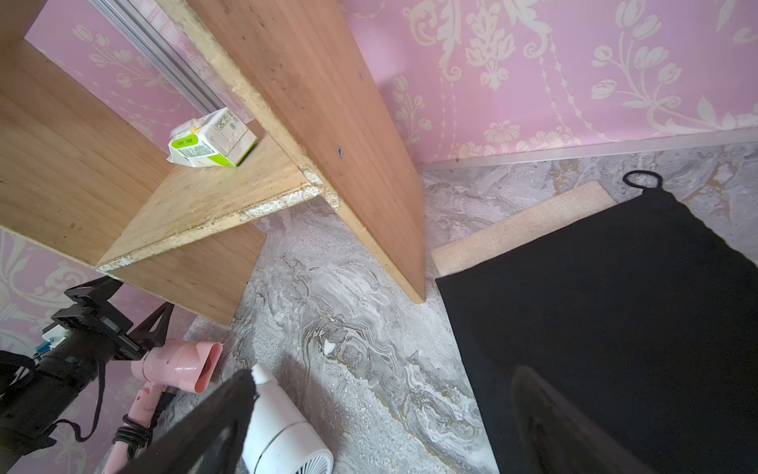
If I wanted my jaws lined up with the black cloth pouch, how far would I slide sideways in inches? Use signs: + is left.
-8.3
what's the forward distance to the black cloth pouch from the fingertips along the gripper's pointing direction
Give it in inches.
4.8
